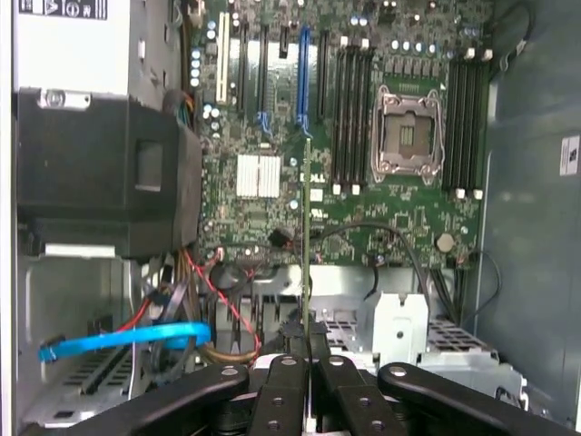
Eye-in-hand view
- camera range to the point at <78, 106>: 21.7 centimeters.
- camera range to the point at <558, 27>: 30.2 centimeters.
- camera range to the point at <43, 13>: 21.2 centimeters.
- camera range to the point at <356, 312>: 40.5 centimeters.
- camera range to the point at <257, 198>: 37.4 centimeters.
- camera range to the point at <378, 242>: 38.9 centimeters.
